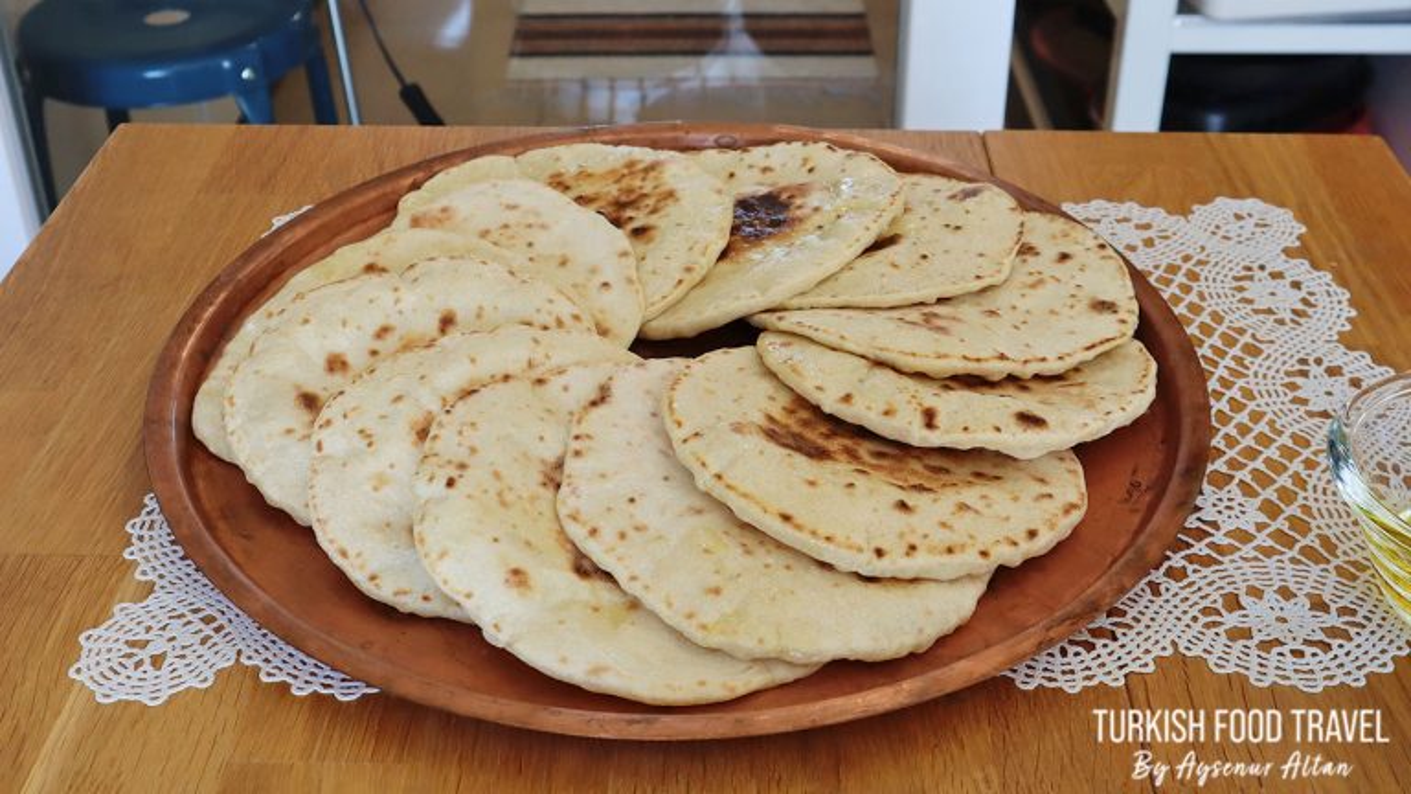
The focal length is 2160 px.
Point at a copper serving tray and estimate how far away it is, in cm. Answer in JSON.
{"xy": [526, 697], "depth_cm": 94.2}
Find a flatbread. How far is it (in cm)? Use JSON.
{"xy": [724, 550], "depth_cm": 96.3}
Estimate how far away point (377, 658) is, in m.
0.94
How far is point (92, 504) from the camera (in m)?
1.08
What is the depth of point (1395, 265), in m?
1.27
